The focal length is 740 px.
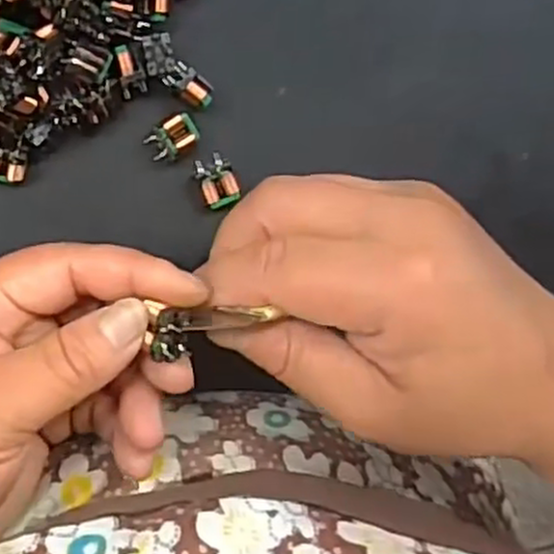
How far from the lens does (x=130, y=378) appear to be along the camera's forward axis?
9.42 inches

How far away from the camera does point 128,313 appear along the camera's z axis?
0.723 feet

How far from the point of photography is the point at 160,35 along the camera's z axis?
10.50 inches

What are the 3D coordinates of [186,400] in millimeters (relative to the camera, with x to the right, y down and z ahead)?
(-36, 46, 295)

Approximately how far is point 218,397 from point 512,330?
0.389 feet

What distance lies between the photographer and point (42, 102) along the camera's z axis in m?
0.25

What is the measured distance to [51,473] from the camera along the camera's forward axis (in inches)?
10.28

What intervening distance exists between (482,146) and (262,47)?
0.335 feet

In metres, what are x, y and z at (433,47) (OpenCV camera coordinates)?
(0.065, -0.096, 0.311)

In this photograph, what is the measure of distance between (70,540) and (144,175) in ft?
0.46

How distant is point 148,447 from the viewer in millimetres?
233

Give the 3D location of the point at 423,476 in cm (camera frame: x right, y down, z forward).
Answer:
(5.3, 7.3, 31.3)

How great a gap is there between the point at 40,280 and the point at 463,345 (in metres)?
0.12

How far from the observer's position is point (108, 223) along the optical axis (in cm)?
28.7

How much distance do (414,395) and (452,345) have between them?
19mm

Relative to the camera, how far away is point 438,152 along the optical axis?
31.8 cm

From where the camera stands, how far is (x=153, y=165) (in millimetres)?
287
